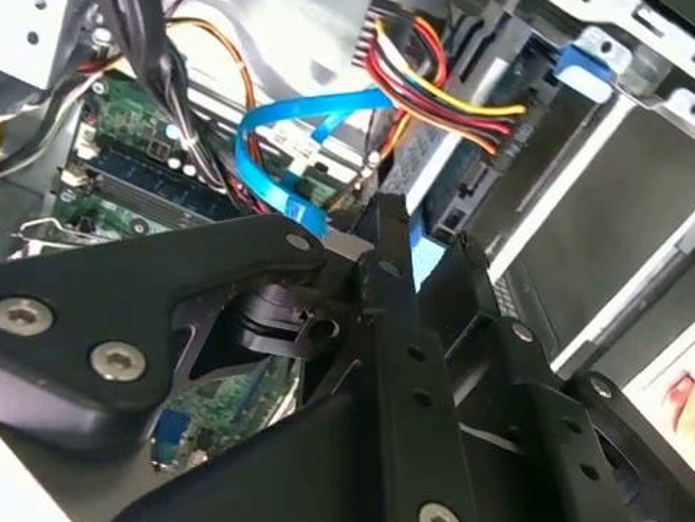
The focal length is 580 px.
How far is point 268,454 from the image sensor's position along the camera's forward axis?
7.0cm

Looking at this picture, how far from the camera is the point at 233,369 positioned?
4.13 inches

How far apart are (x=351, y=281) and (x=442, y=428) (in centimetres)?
4.6

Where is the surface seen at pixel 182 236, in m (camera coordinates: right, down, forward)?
(-0.027, -0.004, 0.097)

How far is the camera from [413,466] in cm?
6.8

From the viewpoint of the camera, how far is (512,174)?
0.188 m

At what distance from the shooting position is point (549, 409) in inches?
3.56

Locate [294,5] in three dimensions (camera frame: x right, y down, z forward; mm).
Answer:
(-28, -134, 305)

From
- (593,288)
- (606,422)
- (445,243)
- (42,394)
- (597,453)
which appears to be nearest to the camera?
(42,394)

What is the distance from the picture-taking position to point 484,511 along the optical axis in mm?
75

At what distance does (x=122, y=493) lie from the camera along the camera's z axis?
2.55 inches

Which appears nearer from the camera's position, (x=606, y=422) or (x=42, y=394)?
(x=42, y=394)

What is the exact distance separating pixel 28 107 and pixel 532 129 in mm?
206

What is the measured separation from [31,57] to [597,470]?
175 millimetres

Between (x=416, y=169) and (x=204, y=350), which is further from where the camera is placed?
(x=416, y=169)

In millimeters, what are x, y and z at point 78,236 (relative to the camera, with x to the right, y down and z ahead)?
(-159, -14, 351)

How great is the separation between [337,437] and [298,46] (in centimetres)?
27.8

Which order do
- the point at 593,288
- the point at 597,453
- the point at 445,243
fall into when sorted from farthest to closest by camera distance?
the point at 593,288 > the point at 445,243 > the point at 597,453

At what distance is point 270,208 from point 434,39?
0.115 metres

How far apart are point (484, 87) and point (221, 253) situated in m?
0.116

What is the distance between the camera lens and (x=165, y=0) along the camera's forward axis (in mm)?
297

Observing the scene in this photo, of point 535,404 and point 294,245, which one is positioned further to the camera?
point 294,245

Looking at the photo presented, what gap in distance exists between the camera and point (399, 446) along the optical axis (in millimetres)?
70
